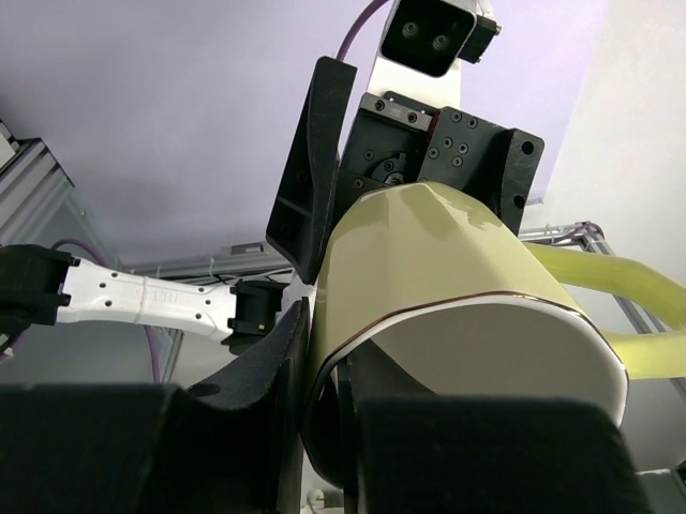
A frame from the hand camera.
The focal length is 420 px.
Camera distance of the point at <526, 54>, in mm? No need to be exact.
Close to 640 millimetres.
Estimate depth: the point at <53, 91>. [mm] No need to be exact.
Estimated at 598 millimetres.
How do the point at <379, 271> and the point at <146, 368> compare, which is closer to the camera?
Pretty sure it's the point at <379, 271>.
How much further away from here is the point at <604, 202> than the point at <268, 349>, in mm? No need to be exact.
795 millimetres more distance.
Tell me the distance from the viewpoint to the point at <142, 238>. [mm] No need to be exact.
I'd say 807 millimetres.
Distance from the point at <526, 54> to the point at <268, 349>, in mm? No need to be exact.
roughly 707 millimetres
Distance, the point at <53, 91> to the point at <142, 238>, in mm? No need to be exact.
The distance is about 291 millimetres.
